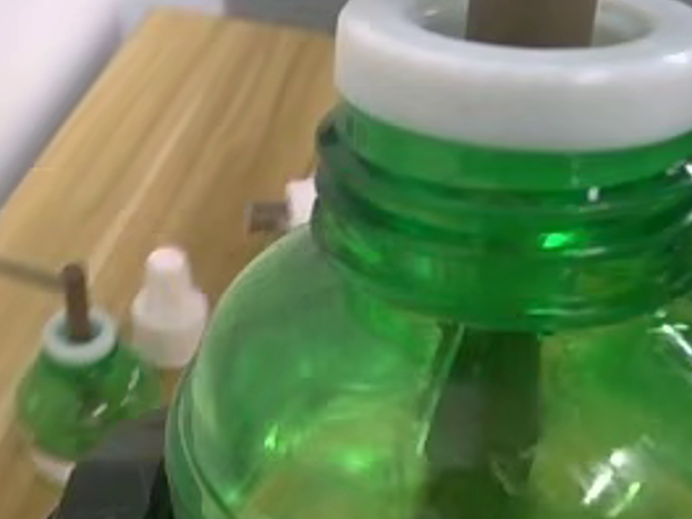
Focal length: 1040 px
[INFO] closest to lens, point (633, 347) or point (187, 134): point (633, 347)
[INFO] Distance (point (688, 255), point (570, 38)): 1.5 cm
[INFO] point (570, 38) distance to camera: 6.5 cm
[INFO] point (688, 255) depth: 6.4 cm
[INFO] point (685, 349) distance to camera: 6.5 cm
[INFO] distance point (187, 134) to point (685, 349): 44.6 cm
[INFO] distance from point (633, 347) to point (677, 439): 0.6 cm
